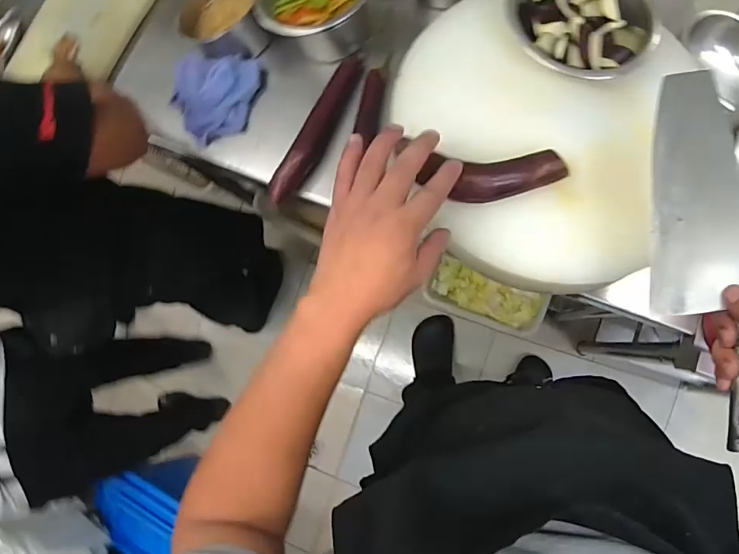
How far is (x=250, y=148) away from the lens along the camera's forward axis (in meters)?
0.622

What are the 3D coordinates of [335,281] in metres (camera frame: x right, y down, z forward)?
(-0.025, 0.004, 0.359)

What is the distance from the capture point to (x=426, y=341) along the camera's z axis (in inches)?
51.67

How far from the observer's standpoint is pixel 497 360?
4.165 feet

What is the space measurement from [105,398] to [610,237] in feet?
5.795

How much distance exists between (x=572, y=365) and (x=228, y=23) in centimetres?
116.1

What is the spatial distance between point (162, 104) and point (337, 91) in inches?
11.35

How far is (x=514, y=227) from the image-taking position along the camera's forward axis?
43.5cm

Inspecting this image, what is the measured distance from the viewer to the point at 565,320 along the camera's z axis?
1.187 meters

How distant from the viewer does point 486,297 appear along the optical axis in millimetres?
1119

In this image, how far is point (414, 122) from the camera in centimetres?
46.6

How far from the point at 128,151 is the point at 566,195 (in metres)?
0.469

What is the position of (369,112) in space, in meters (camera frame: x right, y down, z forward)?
(-0.004, -0.201, 0.570)

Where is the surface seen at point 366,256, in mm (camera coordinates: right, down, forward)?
(-2, -15, 359)

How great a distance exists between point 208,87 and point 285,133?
0.420ft

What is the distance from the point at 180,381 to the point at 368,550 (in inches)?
55.60

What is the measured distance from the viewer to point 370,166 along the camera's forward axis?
14.88 inches

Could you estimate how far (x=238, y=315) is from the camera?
1356 millimetres
